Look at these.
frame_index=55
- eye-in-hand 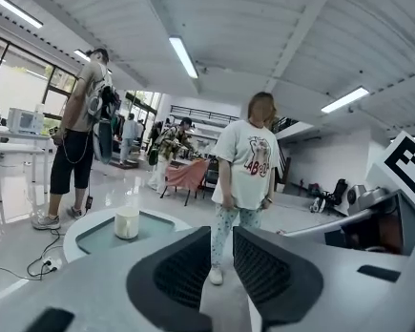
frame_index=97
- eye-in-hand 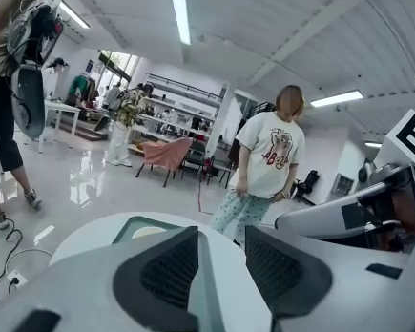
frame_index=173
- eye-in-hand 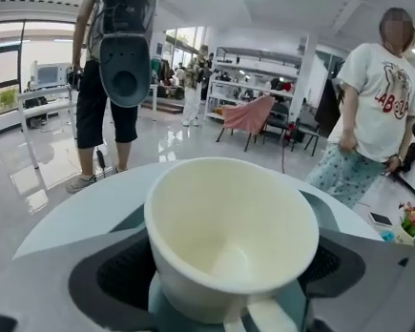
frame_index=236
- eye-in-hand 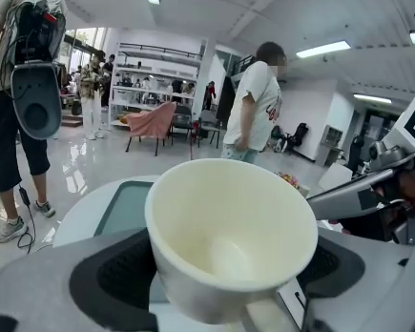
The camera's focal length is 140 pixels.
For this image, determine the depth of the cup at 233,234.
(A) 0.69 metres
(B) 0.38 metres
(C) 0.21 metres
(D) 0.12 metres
D

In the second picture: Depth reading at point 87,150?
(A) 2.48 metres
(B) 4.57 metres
A

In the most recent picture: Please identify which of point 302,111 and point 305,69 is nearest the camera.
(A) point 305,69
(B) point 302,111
A

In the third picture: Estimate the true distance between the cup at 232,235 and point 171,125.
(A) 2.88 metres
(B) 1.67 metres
A

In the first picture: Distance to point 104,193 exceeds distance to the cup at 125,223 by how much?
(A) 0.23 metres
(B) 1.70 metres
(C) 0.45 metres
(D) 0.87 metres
B

